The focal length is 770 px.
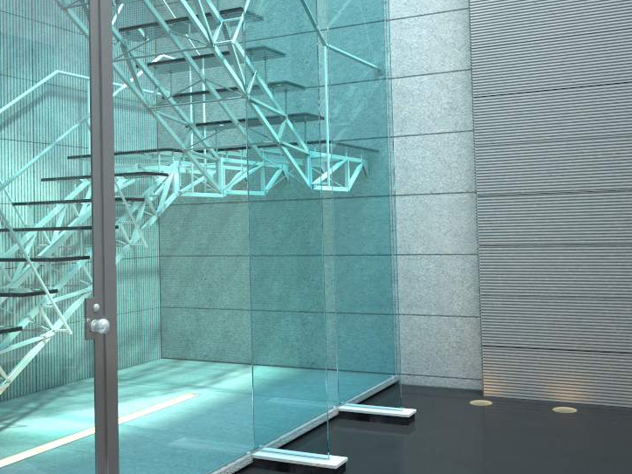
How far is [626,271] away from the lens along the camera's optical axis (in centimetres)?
450

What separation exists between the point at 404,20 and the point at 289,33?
1.96 m

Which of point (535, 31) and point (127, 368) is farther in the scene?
point (535, 31)

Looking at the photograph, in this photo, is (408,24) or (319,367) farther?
(408,24)

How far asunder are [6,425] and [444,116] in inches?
141

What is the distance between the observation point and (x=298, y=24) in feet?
11.4

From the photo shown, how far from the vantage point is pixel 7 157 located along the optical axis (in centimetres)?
233

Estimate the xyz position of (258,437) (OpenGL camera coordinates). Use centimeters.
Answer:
(-26, -92, -362)

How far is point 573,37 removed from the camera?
457cm

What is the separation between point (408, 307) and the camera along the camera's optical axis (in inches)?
208

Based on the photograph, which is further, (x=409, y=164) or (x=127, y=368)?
(x=409, y=164)

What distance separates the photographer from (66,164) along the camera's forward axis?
2558 millimetres

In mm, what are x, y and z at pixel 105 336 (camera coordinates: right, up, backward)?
(-738, -347, -2716)

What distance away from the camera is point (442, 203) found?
203 inches

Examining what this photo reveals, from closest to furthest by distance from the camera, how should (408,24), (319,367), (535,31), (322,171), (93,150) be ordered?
(93,150)
(319,367)
(322,171)
(535,31)
(408,24)

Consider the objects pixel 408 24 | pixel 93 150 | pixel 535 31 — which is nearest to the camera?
pixel 93 150

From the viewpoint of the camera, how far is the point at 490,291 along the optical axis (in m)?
4.85

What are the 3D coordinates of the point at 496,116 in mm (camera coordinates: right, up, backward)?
(1119, 749, -4798)

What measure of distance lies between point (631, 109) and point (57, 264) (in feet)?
11.1

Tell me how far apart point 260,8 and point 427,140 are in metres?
1.96

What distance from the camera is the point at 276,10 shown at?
11.5ft

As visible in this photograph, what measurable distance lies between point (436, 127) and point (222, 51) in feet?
6.96

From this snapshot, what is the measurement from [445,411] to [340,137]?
169 centimetres
